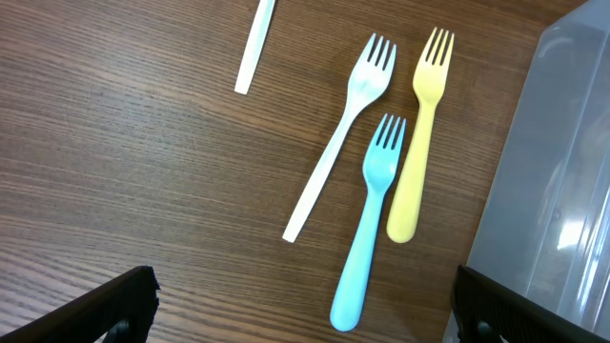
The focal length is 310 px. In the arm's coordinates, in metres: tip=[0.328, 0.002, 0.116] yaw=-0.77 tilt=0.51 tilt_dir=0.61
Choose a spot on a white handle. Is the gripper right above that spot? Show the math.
White handle: pixel (320, 172)
Spot straight below the gripper: (284, 225)
Gap right in the image ≈ 0.025 m
Gap up in the image ≈ 0.039 m
Image right, in the arm's axes = (cos(yaw), sin(yaw)) = (cos(-0.77), sin(-0.77)) = (0.718, -0.696)
Image up, in the arm's axes = (-sin(yaw), cos(yaw)) = (0.696, 0.718)
Move = gap right × image right + gap up × image up = 0.025 × (0.718, -0.696) + 0.039 × (0.696, 0.718) = (0.045, 0.011) m
Target = tip + move = (0.328, 0.002) + (0.045, 0.011) = (0.373, 0.013) m
Length of the move = √(0.045² + 0.011²) = 0.046 m
Lined up (within 0.02 m)? 0.046 ≥ 0.02, so no
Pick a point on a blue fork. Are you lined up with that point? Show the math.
Blue fork: pixel (382, 156)
Spot straight below the gripper: (284, 225)
Gap right in the image ≈ 0.072 m
Gap up in the image ≈ 0.051 m
Image right, in the arm's axes = (cos(yaw), sin(yaw)) = (cos(-0.77), sin(-0.77)) = (0.718, -0.696)
Image up, in the arm's axes = (-sin(yaw), cos(yaw)) = (0.696, 0.718)
Move = gap right × image right + gap up × image up = 0.072 × (0.718, -0.696) + 0.051 × (0.696, 0.718) = (0.087, -0.013) m
Target = tip + move = (0.328, 0.002) + (0.087, -0.013) = (0.415, -0.011) m
Length of the move = √(0.087² + (-0.013)²) = 0.088 m
Lined up (within 0.02 m)? 0.088 ≥ 0.02, so no
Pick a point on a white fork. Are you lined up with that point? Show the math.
White fork: pixel (372, 72)
Spot straight below the gripper: (284, 225)
Gap right in the image ≈ 0.060 m
Gap up in the image ≈ 0.109 m
Image right, in the arm's axes = (cos(yaw), sin(yaw)) = (cos(-0.77), sin(-0.77)) = (0.718, -0.696)
Image up, in the arm's axes = (-sin(yaw), cos(yaw)) = (0.696, 0.718)
Move = gap right × image right + gap up × image up = 0.060 × (0.718, -0.696) + 0.109 × (0.696, 0.718) = (0.119, 0.037) m
Target = tip + move = (0.328, 0.002) + (0.119, 0.037) = (0.447, 0.039) m
Length of the move = √(0.119² + 0.037²) = 0.125 m
Lined up (within 0.02 m)? 0.125 ≥ 0.02, so no
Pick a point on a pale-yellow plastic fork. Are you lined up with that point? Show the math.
Pale-yellow plastic fork: pixel (433, 66)
Spot straight below the gripper: (284, 225)
Gap right in the image ≈ 0.110 m
Gap up in the image ≈ 0.121 m
Image right, in the arm's axes = (cos(yaw), sin(yaw)) = (cos(-0.77), sin(-0.77)) = (0.718, -0.696)
Image up, in the arm's axes = (-sin(yaw), cos(yaw)) = (0.696, 0.718)
Move = gap right × image right + gap up × image up = 0.110 × (0.718, -0.696) + 0.121 × (0.696, 0.718) = (0.163, 0.010) m
Target = tip + move = (0.328, 0.002) + (0.163, 0.010) = (0.491, 0.012) m
Length of the move = √(0.163² + 0.010²) = 0.163 m
Lined up (within 0.02 m)? 0.163 ≥ 0.02, so no
